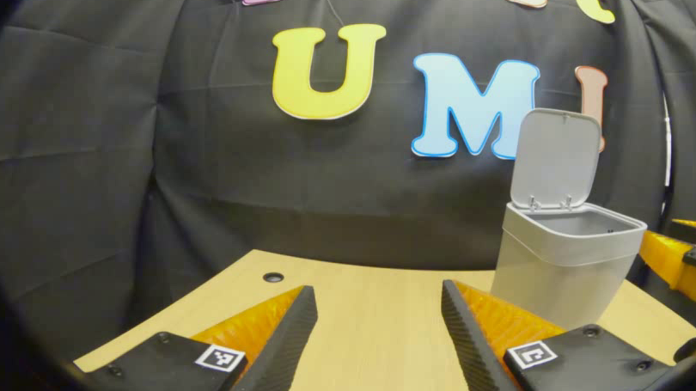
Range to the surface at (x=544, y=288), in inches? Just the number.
12.0
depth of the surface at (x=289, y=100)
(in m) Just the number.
0.764
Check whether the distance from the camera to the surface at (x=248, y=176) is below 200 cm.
yep
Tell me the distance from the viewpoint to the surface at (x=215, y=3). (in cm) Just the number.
74.0
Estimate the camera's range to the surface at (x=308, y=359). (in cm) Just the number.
41.8
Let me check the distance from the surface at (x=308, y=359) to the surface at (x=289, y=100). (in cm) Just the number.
75.1
